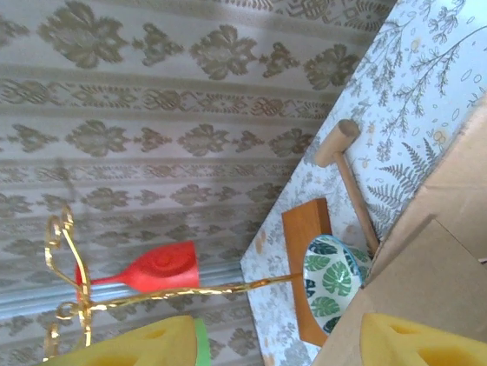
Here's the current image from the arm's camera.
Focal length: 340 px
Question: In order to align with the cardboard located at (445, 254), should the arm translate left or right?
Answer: Right.

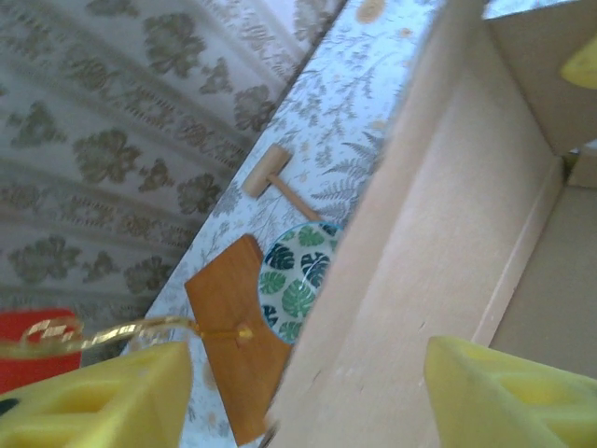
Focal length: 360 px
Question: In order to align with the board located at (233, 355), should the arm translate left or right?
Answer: Left.

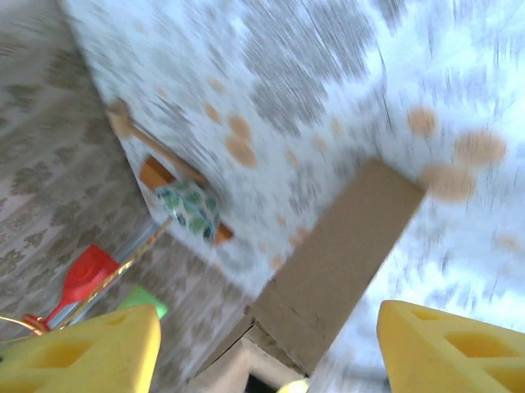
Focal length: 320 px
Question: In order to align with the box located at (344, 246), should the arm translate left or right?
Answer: Right.

